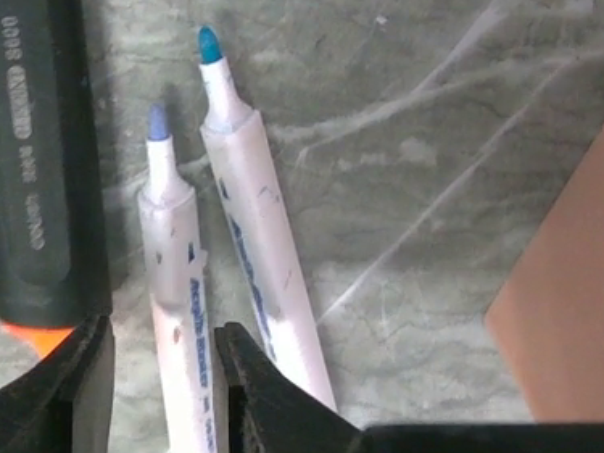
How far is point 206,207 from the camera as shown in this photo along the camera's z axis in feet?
0.518

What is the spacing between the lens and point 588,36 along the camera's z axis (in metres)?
0.149

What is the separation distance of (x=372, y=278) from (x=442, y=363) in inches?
1.31

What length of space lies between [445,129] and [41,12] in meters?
0.086

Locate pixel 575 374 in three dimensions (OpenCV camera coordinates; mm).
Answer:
(52, 29, 144)

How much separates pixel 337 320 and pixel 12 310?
7.8 cm

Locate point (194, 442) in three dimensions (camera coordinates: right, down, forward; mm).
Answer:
(-28, 56, 178)

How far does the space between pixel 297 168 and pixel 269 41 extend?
0.028 metres

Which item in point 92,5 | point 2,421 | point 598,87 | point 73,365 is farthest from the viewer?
point 598,87

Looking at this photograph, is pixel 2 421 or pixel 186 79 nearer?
pixel 2 421

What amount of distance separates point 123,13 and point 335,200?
6.1cm

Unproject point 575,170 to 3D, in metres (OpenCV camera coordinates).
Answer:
(0.058, -0.012, 0.164)

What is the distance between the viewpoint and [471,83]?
0.151 meters

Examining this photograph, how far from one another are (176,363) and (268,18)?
0.266ft

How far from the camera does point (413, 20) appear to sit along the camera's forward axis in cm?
14.4

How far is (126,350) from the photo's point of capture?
17.5 cm

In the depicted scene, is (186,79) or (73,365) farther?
(186,79)

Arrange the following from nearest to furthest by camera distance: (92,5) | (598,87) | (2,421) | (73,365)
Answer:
(2,421), (73,365), (92,5), (598,87)

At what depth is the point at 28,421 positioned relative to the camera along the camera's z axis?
0.087m

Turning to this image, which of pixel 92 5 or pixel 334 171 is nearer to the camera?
pixel 92 5

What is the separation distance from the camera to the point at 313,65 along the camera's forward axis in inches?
5.72

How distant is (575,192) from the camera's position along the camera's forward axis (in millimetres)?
161

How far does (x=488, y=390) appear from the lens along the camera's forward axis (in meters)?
0.193
